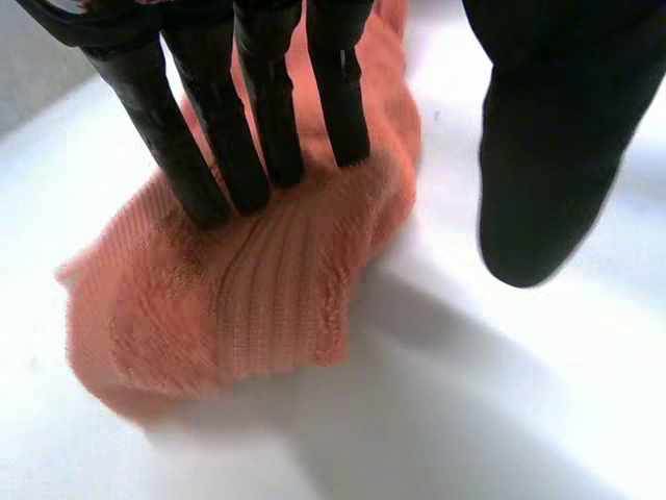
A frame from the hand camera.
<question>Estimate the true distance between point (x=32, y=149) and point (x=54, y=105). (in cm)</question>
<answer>15.0</answer>
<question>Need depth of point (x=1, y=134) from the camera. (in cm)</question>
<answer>64.1</answer>
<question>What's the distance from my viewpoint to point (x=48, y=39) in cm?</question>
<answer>63.4</answer>
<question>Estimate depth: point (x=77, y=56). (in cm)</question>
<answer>66.6</answer>
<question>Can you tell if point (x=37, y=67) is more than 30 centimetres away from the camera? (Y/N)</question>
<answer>Y.</answer>
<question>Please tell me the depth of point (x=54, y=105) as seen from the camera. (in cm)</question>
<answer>66.4</answer>
